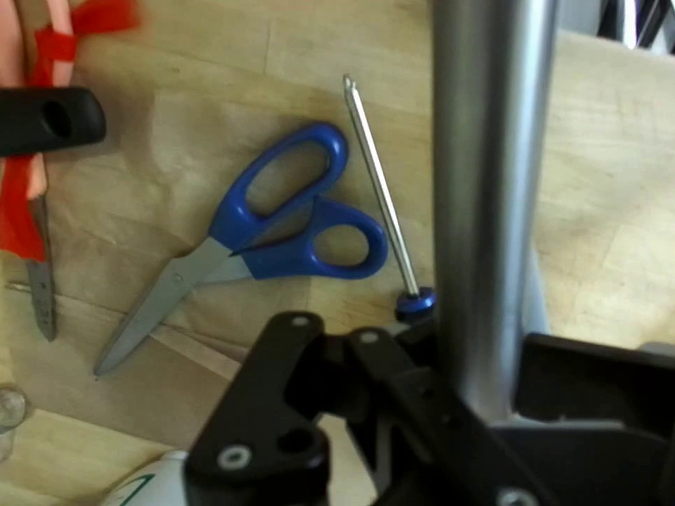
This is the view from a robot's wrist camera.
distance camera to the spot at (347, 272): 0.245 metres.
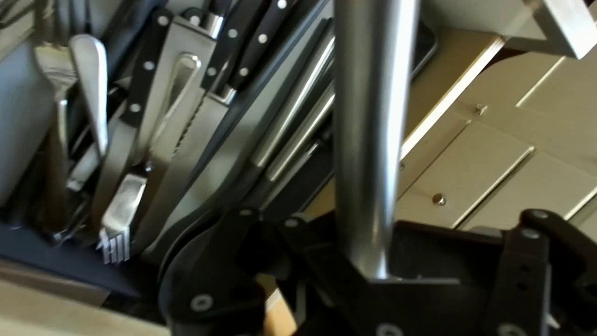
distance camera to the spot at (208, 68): 0.304 metres.
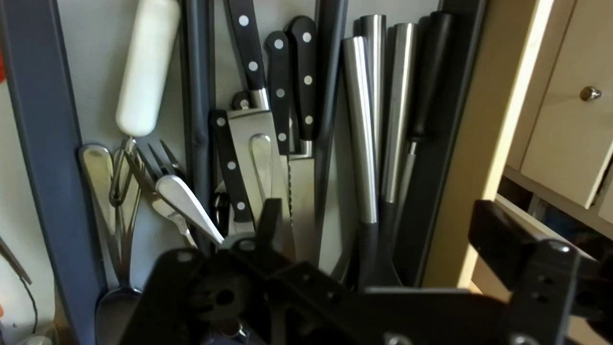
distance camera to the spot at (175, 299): 0.089 metres.
